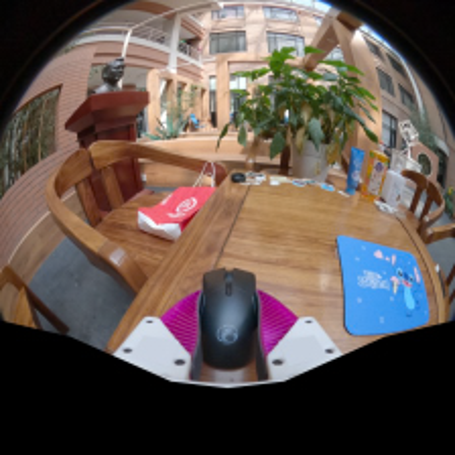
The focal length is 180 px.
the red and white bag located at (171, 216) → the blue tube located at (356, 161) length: 65.8 centimetres
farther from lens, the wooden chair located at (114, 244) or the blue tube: The blue tube
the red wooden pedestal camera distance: 83.8 centimetres
